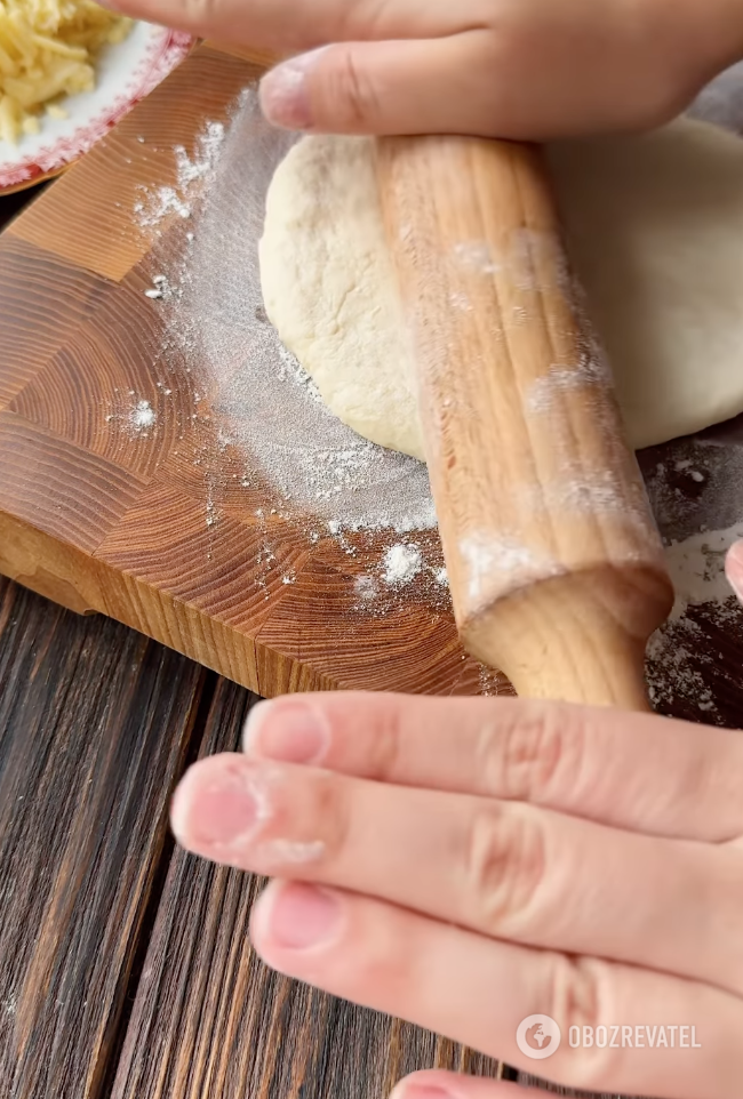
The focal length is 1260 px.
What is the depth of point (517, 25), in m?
0.435
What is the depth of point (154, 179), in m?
0.562
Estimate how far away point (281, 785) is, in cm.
30.4
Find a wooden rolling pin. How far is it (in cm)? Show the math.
Position in the image: (519, 425)
Endpoints: (446, 137), (597, 704)
Span in the image = √((597 − 446)² + (704 − 137)²) = 587 px
Physical span ≈ 19.0 cm
Depth = focal length × physical span / span in the image = 1260 × 19.0 / 587 = 40.8 cm
